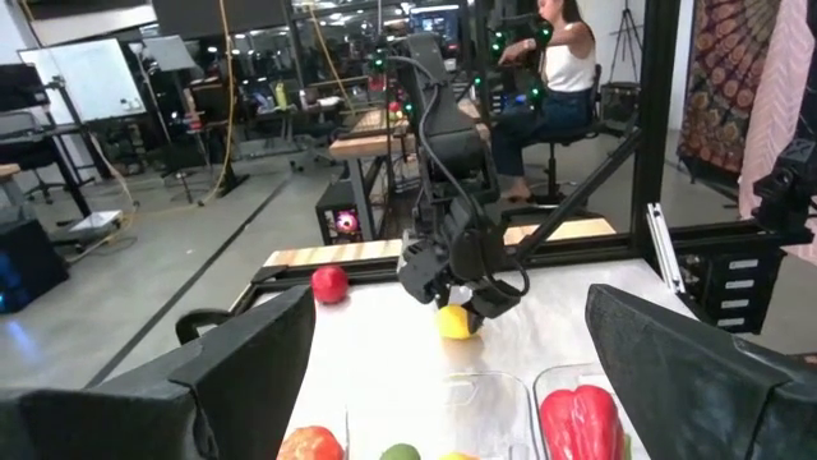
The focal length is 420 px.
Does the end effector need a leftward or rightward shift to align with the red pepper seen at column 582, row 432? Tell me briefly. Looks like right.
Give the along-axis distance from the fingertip plane to the red pepper seen at column 582, row 432. Roughly is fine. Tell me briefly. Close to 164 millimeters.
in my own camera frame should I move up or down so I'm pointing straight at the red pepper seen at column 582, row 432
Tell me briefly. Go down.
